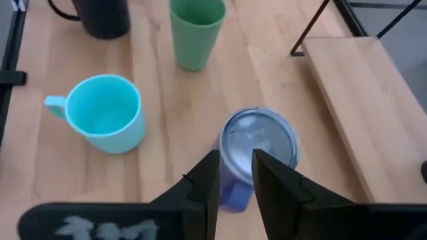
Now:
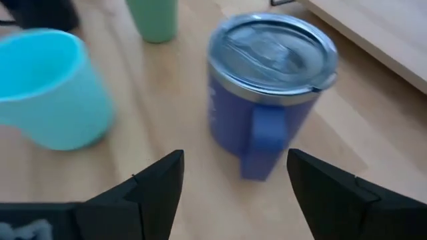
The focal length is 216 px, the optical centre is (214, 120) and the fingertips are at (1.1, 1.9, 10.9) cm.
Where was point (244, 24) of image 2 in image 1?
[252, 113]
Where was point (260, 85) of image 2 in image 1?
[242, 171]
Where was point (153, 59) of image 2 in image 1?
[181, 84]
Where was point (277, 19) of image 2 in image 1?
[275, 117]
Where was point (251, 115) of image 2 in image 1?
[233, 184]
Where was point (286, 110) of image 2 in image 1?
[250, 188]
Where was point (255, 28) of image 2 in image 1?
[257, 117]
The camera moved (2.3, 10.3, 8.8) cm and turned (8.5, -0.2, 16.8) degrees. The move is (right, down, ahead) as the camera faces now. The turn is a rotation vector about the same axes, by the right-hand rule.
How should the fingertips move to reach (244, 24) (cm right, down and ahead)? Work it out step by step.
In image 1: (252, 113)
Lens distortion: small
Without the rotation = (252, 113) rotated by (-8.5, 0.2, -16.8) degrees = (254, 134)
Disparity in y = 134 − 24 = 110 px
Pixels from centre = 134 − 120 = 14 px
Depth = (focal length × move down − pixels from centre × move ahead) / disparity = (216 × 10.3 − 14 × 8.8) / 110 = (2224.8 − 123.2) / 110 = 2101.6 / 110 = 19.1 cm
Right of the camera = (x − centre x) × depth / focal length = (244 − 214) × 19.1 / 216 = 2.7 cm
Down from the camera = (y − centre y) × depth / focal length = (24 − 120) × 19.1 / 216 = -8.5 cm
From the fingertips = (right, down, depth) − fingertips = (2.7, -8.5, 19.1) − (1.1, 1.9, 10.9) = (1.6, -10.4, 8.2) cm
Between the fingers? no
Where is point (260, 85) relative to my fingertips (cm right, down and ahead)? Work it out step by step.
In image 1: (242, 171)
Lens distortion: small
Without the rotation = (242, 171) rotated by (-8.5, 0.2, -16.8) degrees = (263, 195)
Disparity in y = 195 − 85 = 110 px
Pixels from centre = 195 − 120 = 75 px
Depth = (focal length × move down − pixels from centre × move ahead) / disparity = (216 × 10.3 − 75 × 8.8) / 110 = (2224.8 − 660) / 110 = 1564.8 / 110 = 14.2 cm
Right of the camera = (x − centre x) × depth / focal length = (260 − 214) × 14.2 / 216 = 3.0 cm
Down from the camera = (y − centre y) × depth / focal length = (85 − 120) × 14.2 / 216 = -2.3 cm
From the fingertips = (right, down, depth) − fingertips = (3.0, -2.3, 14.2) − (1.1, 1.9, 10.9) = (1.9, -4.2, 3.3) cm
Between the fingers? no
